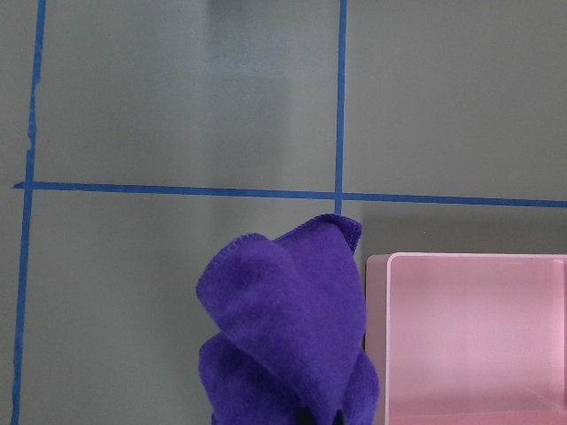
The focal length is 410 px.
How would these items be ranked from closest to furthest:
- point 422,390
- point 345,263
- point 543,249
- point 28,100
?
point 345,263, point 28,100, point 422,390, point 543,249

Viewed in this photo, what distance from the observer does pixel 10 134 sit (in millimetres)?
519

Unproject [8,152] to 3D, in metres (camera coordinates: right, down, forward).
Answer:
(-0.350, -0.074, 0.517)

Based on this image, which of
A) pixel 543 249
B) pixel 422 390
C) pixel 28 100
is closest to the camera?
pixel 28 100

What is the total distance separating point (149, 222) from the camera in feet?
1.758

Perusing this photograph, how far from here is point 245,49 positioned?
56.1 centimetres

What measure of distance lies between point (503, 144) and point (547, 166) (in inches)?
3.05

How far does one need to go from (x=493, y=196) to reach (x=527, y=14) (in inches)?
11.10

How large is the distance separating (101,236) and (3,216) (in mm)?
122

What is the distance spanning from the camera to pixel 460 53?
1.963 feet

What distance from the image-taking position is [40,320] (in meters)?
0.514

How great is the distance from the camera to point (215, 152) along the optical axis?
55.0 cm

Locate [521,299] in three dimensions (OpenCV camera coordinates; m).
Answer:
(0.342, 0.128, 0.590)

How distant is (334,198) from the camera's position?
1.863 ft

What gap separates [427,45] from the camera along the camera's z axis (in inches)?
23.34

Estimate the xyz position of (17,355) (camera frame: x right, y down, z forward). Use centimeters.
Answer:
(-33.3, 18.0, 50.8)

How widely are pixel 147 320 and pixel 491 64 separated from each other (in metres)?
0.605

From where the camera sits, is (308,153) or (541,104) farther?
(541,104)

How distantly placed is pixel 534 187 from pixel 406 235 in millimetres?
212

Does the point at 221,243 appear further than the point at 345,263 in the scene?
Yes

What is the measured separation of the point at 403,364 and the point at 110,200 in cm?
45.0

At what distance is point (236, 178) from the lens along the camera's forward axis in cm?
55.2

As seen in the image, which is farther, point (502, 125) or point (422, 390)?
point (502, 125)
